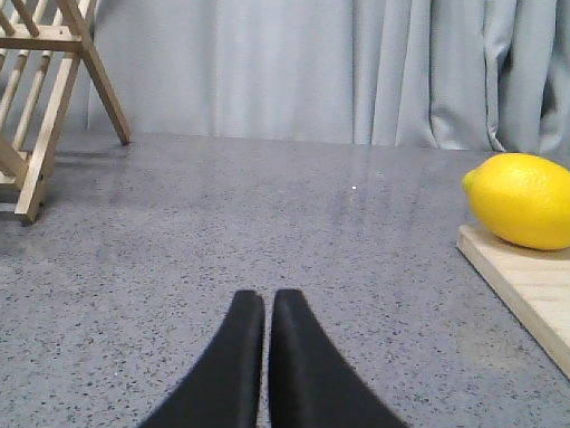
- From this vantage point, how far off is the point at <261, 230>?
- 18 in
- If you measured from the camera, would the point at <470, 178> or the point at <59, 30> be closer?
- The point at <470, 178>
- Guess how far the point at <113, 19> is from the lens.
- 27 in
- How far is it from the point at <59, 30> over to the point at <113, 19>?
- 8 in
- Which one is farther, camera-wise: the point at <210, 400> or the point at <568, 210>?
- The point at <568, 210>
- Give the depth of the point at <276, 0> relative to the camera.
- 28 in
